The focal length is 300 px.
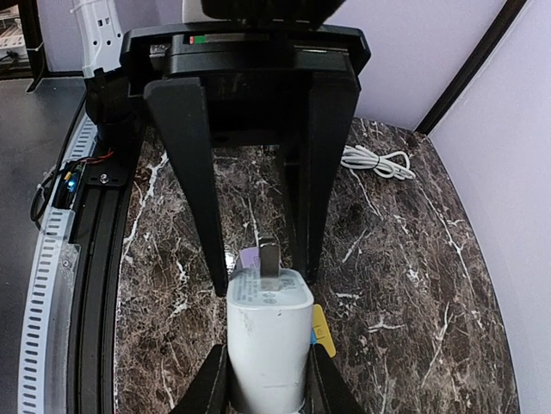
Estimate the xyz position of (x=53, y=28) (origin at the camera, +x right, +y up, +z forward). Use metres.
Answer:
(-0.440, 0.370, 0.418)

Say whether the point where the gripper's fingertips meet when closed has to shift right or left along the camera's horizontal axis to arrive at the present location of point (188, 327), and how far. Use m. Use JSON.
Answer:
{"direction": "left", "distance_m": 0.096}

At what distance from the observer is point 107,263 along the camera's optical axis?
34.2cm

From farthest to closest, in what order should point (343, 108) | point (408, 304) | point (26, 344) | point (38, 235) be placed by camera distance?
point (408, 304) > point (38, 235) > point (26, 344) > point (343, 108)

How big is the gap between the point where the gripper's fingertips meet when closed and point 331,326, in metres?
0.32

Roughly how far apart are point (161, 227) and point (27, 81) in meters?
0.51

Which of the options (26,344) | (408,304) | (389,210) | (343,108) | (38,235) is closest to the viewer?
(343,108)

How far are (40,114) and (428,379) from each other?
0.82 m

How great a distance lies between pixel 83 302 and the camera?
12.09 inches

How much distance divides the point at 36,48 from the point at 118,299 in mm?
544

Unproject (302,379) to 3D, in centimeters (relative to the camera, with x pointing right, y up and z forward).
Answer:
(1.1, -5.4, 8.3)

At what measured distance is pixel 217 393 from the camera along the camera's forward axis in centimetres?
6.9

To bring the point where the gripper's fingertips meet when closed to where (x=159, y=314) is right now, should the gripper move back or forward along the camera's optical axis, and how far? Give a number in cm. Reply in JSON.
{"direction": "forward", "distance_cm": 23.6}

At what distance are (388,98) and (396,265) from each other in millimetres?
447

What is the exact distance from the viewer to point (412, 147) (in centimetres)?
67.1

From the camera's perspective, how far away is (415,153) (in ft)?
2.17

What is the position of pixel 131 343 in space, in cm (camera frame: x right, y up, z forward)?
(-16.1, -16.0, 29.9)

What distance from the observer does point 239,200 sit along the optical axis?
450 millimetres

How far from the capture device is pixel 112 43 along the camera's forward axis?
0.998ft

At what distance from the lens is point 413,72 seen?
2.020ft

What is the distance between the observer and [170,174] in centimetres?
44.3

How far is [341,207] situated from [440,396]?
1.201ft

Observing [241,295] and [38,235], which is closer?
[241,295]

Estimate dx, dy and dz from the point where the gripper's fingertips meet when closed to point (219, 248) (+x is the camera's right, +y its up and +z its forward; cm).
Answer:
(-1.7, 3.8, 0.9)

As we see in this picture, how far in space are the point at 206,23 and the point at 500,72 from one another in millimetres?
761

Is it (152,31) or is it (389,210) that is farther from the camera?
(389,210)

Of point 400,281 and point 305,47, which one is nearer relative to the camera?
point 305,47
